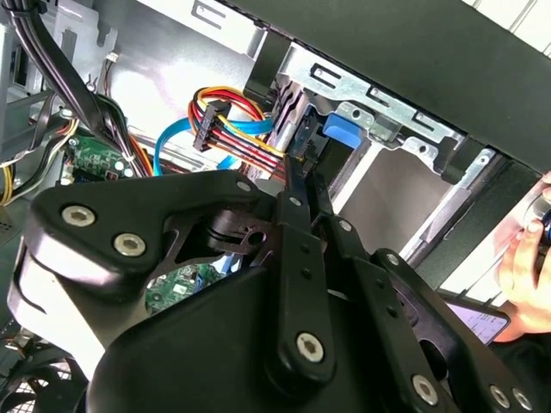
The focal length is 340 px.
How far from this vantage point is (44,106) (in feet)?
0.71

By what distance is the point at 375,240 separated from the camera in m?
0.24

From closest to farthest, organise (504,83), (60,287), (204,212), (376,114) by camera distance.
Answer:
(60,287) → (204,212) → (504,83) → (376,114)

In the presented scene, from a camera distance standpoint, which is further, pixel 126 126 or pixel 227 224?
pixel 126 126

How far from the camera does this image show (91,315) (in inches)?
2.70

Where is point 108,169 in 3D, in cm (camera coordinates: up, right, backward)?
(3.1, -15.2, -31.1)

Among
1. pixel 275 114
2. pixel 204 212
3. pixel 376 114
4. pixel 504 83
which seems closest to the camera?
pixel 204 212

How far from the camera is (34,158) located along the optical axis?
0.31 meters

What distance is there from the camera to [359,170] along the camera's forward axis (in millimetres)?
163

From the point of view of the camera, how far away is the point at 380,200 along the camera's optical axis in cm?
25.6

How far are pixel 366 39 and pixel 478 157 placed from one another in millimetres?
73

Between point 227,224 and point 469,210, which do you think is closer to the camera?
point 227,224

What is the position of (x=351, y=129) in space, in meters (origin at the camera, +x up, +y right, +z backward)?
(0.032, 0.033, -0.147)

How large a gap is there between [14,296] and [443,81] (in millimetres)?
149

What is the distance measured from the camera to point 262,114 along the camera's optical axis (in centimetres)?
20.7

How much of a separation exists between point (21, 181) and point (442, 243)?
1.162 feet

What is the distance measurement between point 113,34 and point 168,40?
64 millimetres

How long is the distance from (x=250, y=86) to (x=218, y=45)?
17.4 cm

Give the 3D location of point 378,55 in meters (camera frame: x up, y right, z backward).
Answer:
(0.053, 0.037, -0.121)

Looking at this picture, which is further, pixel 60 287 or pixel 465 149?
pixel 465 149

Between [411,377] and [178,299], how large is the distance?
0.36 meters

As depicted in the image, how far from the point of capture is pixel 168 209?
0.288 feet

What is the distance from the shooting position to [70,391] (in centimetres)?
32.8
